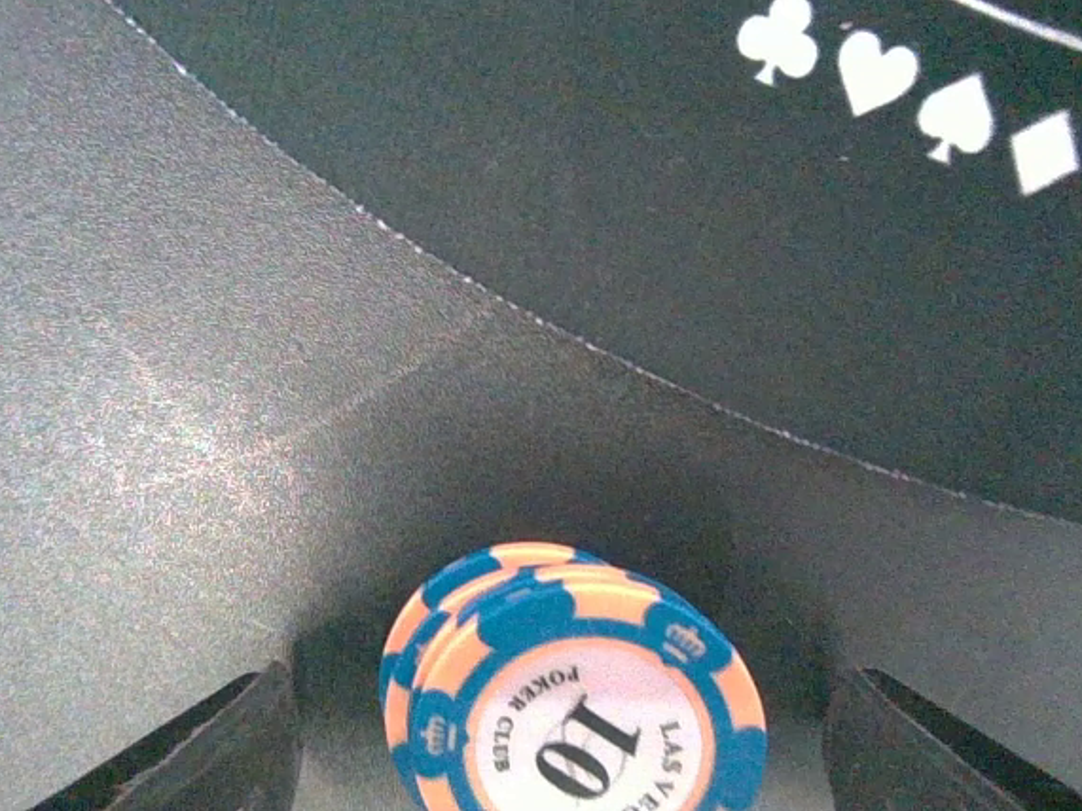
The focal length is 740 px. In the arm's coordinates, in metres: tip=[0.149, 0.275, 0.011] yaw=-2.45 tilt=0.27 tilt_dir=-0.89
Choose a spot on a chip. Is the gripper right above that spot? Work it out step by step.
Chip: at (590, 739)
Where the gripper would land: (563, 711)
Error right in the picture ~ 0.003 m
Error up in the picture ~ 0.002 m
Picture right, in the arm's axes = (cos(yaw), sin(yaw)) = (cos(-2.45), sin(-2.45)) = (-0.770, -0.638)
Picture up, in the arm's axes = (-sin(yaw), cos(yaw)) = (0.638, -0.770)
Move = error right * picture right + error up * picture up = 0.003 * (-0.770, -0.638) + 0.002 * (0.638, -0.770) = (-0.001, -0.003) m
Goal = tip + move = (0.149, 0.275) + (-0.001, -0.003) = (0.148, 0.272) m
Length of the move = sqrt((-0.001)**2 + (-0.003)**2) = 0.003 m
Lined up (within 0.02 m)? 0.003 < 0.02, so yes
